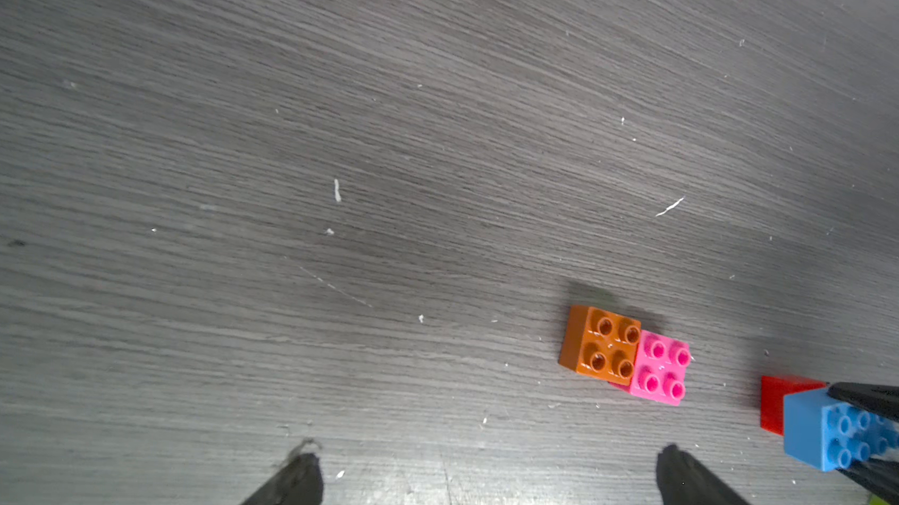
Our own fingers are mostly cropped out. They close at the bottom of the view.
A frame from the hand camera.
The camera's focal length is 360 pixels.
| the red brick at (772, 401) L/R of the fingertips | right |
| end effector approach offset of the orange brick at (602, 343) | 8.0 centimeters |
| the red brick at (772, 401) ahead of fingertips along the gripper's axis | 10.0 centimeters |
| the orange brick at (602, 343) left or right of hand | right |
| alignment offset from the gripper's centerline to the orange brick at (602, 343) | right: 5.7 centimeters, down: 2.1 centimeters |
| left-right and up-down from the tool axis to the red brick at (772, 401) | right: 17.6 centimeters, down: 7.8 centimeters |
